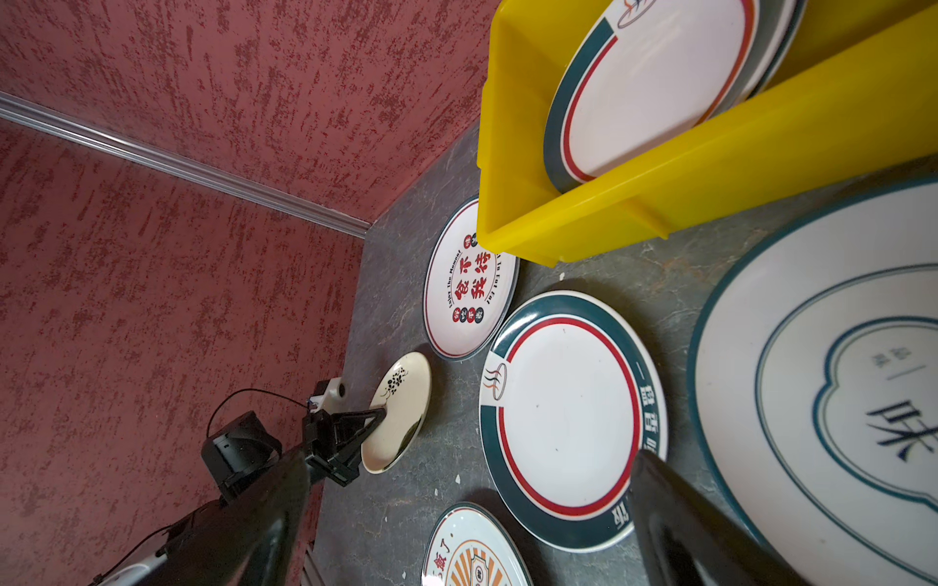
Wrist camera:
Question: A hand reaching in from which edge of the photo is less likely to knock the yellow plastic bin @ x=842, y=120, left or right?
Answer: Left.

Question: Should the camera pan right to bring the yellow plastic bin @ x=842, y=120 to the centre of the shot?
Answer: Yes.

